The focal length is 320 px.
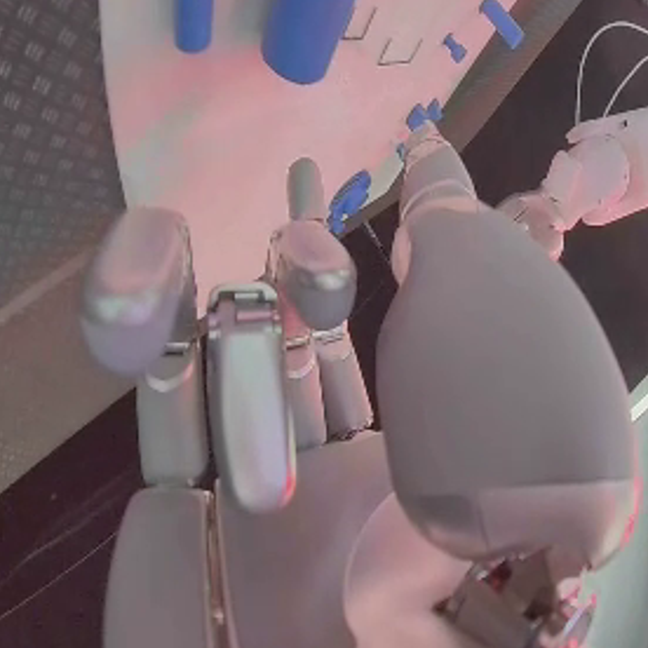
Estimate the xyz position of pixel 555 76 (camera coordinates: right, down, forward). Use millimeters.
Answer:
(540, -457, 510)

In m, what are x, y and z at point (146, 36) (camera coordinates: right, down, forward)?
(-0.070, -0.079, 0.087)

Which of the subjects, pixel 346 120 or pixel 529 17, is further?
pixel 529 17

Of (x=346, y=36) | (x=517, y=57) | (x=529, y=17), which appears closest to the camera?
(x=346, y=36)

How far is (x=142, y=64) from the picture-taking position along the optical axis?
9.5 centimetres

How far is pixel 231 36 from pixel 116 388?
0.318m

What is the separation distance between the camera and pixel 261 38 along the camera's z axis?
0.396 feet

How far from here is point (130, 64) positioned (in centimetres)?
9.1

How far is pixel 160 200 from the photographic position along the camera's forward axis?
0.535 feet

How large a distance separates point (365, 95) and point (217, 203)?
0.129 metres

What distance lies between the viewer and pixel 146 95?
4.21 inches

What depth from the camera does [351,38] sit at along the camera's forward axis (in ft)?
0.456

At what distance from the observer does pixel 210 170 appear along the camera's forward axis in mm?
173

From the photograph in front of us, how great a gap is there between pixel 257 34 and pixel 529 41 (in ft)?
1.753

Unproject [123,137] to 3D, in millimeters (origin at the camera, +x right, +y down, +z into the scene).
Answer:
(-90, -59, 114)

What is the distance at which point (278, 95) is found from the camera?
159mm

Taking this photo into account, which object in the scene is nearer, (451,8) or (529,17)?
(451,8)

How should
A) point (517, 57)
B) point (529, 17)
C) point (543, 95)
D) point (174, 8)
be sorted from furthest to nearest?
point (543, 95)
point (517, 57)
point (529, 17)
point (174, 8)

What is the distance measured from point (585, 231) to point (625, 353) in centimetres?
40.5

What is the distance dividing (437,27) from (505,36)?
0.065 m

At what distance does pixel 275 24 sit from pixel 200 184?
9.6 centimetres

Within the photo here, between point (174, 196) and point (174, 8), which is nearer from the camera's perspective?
point (174, 8)

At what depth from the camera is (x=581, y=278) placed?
820 millimetres
